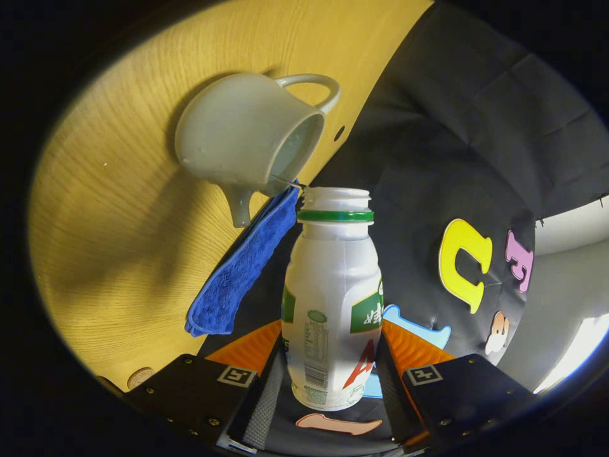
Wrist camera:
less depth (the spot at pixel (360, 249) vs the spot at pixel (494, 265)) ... spot at pixel (360, 249)
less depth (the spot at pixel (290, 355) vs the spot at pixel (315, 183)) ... spot at pixel (290, 355)
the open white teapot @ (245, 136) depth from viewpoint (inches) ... 3.1
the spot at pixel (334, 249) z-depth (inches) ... 3.4
